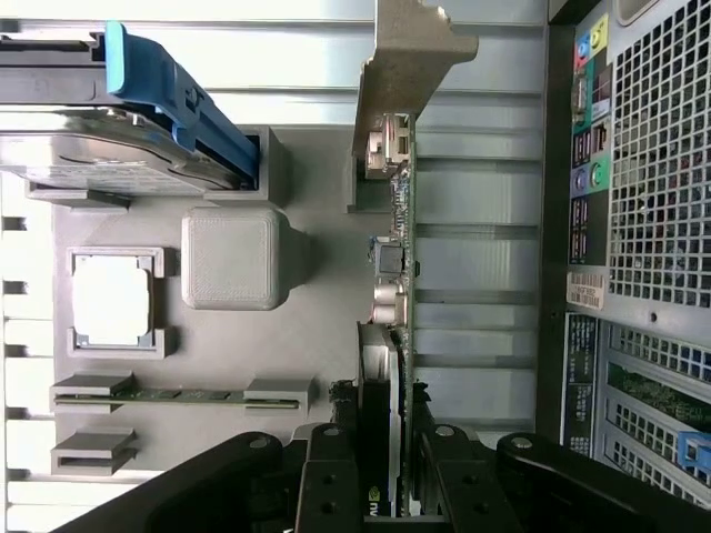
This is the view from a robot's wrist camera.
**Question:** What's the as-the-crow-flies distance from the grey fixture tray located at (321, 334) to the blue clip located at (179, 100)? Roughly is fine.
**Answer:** 17 centimetres

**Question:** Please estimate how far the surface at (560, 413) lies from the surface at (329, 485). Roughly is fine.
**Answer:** 21 centimetres

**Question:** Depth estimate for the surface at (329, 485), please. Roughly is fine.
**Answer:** 8 centimetres

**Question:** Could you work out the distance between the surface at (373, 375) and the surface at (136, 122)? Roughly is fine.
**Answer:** 10 centimetres

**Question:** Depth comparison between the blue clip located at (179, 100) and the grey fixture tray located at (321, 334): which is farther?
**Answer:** The grey fixture tray

